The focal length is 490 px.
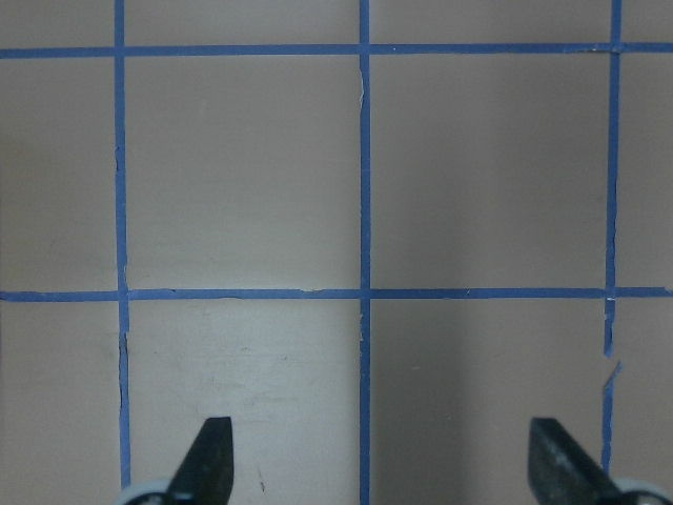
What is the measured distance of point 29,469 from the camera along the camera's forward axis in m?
0.478

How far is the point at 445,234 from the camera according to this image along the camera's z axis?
470 millimetres

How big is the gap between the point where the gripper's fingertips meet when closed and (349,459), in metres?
0.349

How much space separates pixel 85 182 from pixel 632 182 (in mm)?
527

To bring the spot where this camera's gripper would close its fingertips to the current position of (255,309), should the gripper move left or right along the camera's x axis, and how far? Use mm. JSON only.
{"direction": "left", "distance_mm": 95}

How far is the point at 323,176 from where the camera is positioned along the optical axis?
468 mm

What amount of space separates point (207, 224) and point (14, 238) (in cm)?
18.8

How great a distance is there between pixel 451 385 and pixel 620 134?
0.958 feet

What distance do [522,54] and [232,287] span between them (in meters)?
0.356

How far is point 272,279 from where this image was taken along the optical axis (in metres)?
0.471

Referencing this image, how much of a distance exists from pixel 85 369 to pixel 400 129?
0.384 m

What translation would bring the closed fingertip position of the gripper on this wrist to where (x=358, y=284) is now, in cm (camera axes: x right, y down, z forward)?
(0.5, -2.7, 31.1)

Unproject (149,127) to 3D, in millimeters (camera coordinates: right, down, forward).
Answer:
(-183, -119, 466)

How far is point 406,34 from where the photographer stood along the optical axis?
462 millimetres

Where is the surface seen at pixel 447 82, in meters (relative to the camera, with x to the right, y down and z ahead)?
(0.101, -0.161, 0.464)

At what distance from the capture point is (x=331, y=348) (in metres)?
0.474

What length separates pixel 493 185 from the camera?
18.41 inches

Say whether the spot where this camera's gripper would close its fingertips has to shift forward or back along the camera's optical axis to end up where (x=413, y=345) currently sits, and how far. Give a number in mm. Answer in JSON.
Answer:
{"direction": "forward", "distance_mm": 313}

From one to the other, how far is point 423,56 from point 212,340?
34.0cm

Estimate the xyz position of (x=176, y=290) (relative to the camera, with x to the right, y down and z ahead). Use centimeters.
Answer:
(-16.0, 3.8, 47.2)

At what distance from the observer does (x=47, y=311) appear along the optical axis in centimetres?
47.2

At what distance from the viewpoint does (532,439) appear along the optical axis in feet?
0.469
